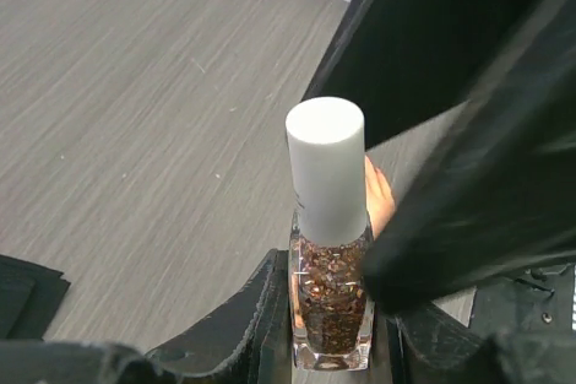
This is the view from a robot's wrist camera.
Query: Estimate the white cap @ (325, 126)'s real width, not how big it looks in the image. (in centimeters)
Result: 1.5 centimeters
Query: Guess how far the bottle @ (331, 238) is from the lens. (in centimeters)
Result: 10.6 centimeters
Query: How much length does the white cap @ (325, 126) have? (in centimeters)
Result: 3.2 centimeters
